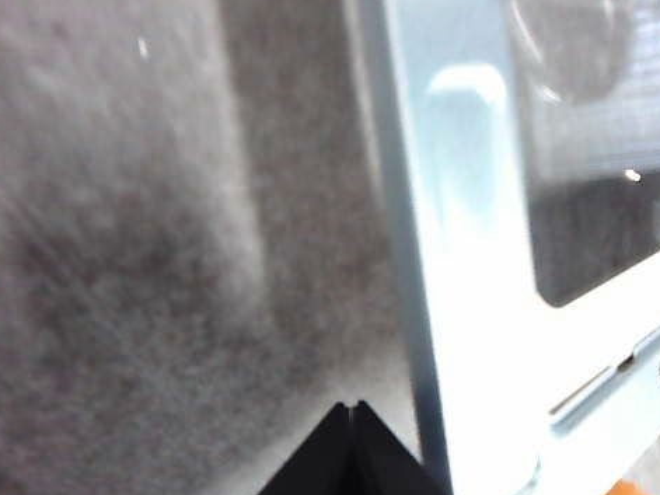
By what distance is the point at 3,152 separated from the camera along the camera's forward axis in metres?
0.094

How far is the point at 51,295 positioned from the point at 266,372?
44mm

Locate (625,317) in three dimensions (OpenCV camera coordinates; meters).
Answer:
(0.075, 0.018, 0.160)

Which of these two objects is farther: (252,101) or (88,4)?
(252,101)

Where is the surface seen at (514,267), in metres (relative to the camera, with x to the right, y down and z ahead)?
(0.040, 0.004, 0.137)

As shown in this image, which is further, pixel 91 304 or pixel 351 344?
pixel 351 344

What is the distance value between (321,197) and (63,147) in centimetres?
5.2

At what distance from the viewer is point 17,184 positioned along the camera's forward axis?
3.75 inches

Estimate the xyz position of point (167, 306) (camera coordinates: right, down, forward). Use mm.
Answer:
(-28, 10, 111)

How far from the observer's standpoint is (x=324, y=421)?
111mm

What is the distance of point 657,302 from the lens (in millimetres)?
171

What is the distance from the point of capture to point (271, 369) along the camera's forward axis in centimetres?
12.6

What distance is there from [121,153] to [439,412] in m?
0.072

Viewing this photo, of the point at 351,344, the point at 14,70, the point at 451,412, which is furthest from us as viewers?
the point at 351,344

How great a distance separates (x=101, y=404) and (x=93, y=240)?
0.026m

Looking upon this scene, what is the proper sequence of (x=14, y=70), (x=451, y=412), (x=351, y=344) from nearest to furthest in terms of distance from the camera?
(x=14, y=70) < (x=451, y=412) < (x=351, y=344)

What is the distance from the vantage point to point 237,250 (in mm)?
121

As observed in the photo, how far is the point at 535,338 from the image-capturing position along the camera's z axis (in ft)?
0.446

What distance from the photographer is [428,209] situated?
0.125 m

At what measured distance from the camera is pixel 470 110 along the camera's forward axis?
13.5cm

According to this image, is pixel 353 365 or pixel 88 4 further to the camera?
pixel 353 365
